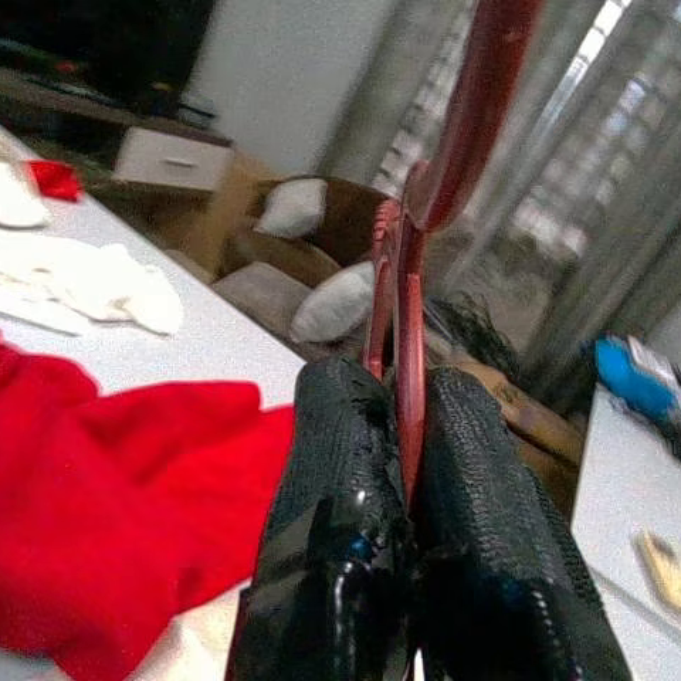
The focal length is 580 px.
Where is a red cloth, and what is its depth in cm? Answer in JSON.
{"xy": [54, 176], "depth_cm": 89.1}
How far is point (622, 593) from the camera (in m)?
0.65
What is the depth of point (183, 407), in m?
0.47
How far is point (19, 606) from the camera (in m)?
0.25
